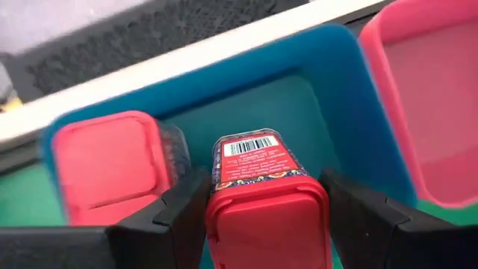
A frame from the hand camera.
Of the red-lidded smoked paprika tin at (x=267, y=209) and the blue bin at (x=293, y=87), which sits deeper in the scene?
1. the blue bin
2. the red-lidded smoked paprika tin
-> 1. the blue bin
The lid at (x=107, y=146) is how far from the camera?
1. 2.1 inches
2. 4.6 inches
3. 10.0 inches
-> 2. 4.6 inches
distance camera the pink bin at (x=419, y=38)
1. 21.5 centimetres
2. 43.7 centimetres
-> 1. 21.5 centimetres
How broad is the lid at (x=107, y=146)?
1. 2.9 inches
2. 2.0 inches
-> 2. 2.0 inches
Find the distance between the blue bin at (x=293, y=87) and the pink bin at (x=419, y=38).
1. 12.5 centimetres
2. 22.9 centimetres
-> 1. 12.5 centimetres
